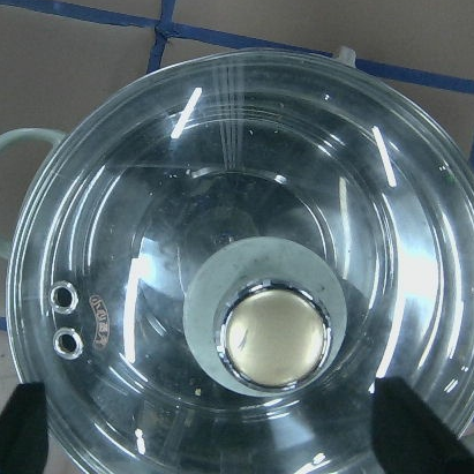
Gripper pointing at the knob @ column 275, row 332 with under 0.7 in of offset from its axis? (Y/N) N
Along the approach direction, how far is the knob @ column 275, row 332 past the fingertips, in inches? 1.7 in
